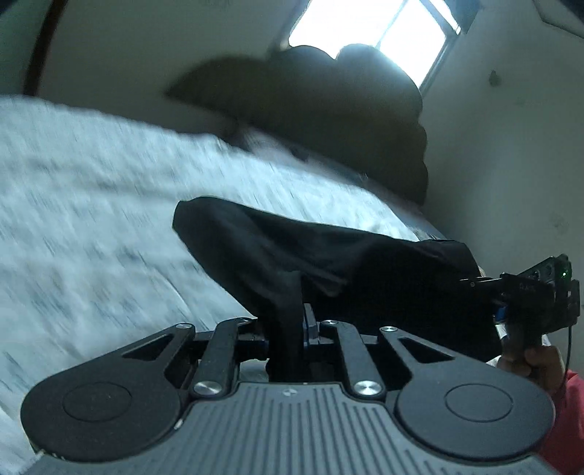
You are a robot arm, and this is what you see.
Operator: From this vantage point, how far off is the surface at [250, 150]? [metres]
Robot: 1.02
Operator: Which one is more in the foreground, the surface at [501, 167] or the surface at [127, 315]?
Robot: surface at [127, 315]
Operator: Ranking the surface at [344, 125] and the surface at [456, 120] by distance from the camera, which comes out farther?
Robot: surface at [456, 120]
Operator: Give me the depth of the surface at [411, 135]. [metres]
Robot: 1.63
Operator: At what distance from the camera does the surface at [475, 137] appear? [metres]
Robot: 1.68
